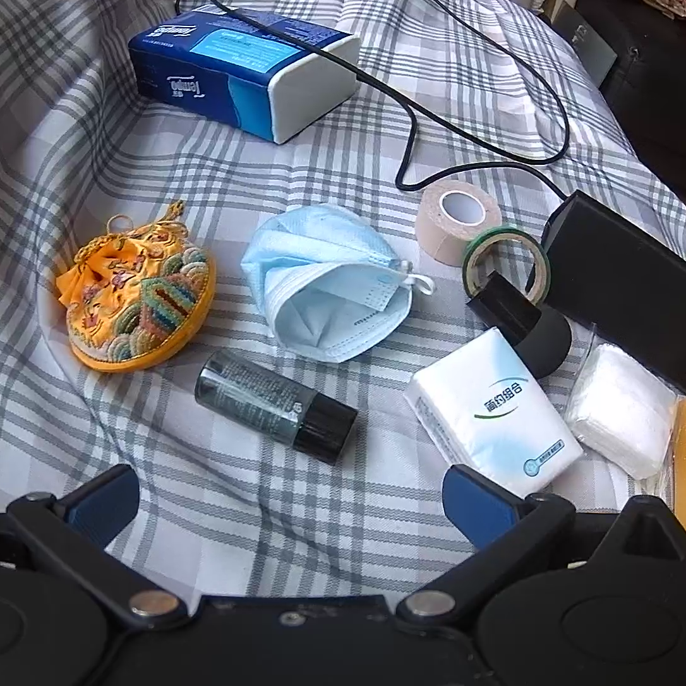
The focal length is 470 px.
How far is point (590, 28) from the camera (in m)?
0.722
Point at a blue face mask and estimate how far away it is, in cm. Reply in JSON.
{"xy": [330, 285], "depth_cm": 22.3}
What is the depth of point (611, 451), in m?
0.194
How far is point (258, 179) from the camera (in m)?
0.296
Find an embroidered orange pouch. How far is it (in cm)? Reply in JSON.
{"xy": [136, 291], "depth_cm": 19.8}
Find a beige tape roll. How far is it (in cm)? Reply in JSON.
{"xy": [456, 211], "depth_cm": 26.0}
